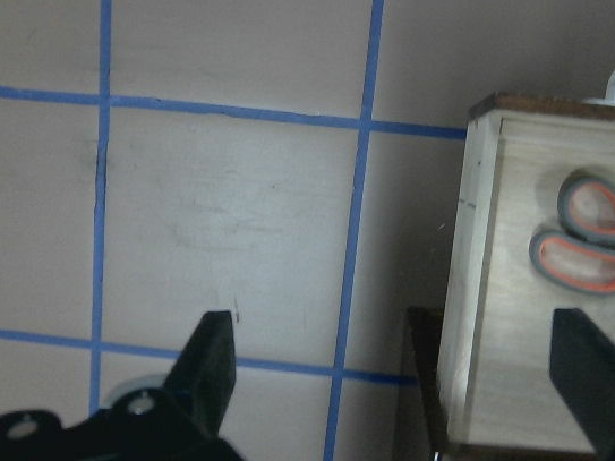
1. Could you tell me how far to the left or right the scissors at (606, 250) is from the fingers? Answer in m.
Right by 0.154 m.
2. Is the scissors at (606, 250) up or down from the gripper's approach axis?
Down.
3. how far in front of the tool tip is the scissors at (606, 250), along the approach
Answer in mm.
Approximately 197 mm.
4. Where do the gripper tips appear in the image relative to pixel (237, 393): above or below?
Above.
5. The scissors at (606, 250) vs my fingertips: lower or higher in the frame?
Higher.
